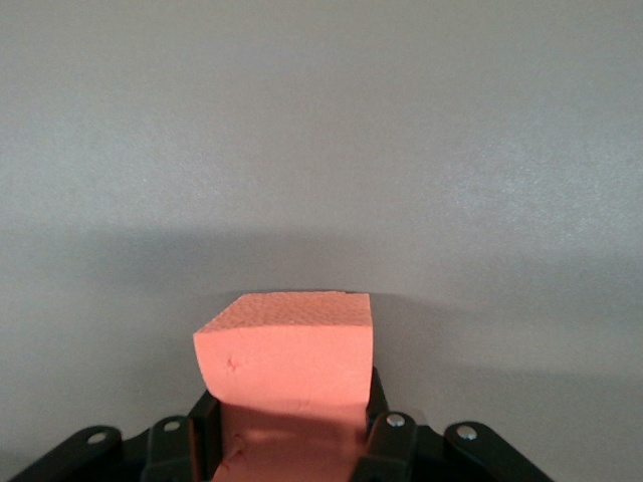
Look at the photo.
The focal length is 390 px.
Operator: camera to point (186, 41) distance pls
[A] 6.4 centimetres
[B] 19.8 centimetres
[C] 11.3 centimetres
Robot: B
Operator: how far away is point (261, 108) from the camera in this shot
[A] 13.7 centimetres
[B] 19.5 centimetres
[C] 27.7 centimetres
Robot: B
Operator: Tell me whether the orange block located at (286, 362) is closer to the camera than point (445, 424).
[A] No
[B] Yes
Robot: B
Operator: Point (445, 424) and point (261, 108): distance?
[A] 8.9 centimetres
[B] 18.2 centimetres
Robot: B
Operator: How far off is point (54, 276) from whoever took this picture?
[A] 8.3 centimetres
[B] 21.4 centimetres
[C] 13.3 centimetres
Robot: B
